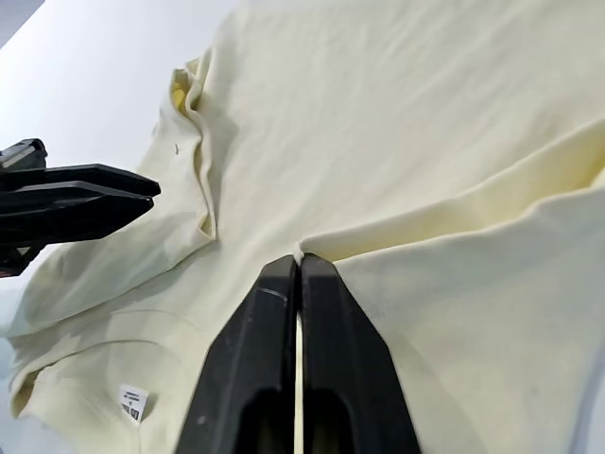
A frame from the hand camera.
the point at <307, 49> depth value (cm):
21
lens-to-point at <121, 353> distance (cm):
16
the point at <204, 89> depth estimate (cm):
24
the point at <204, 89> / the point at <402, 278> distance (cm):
22
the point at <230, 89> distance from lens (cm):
23
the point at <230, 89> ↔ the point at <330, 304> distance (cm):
22
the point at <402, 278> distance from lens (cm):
11
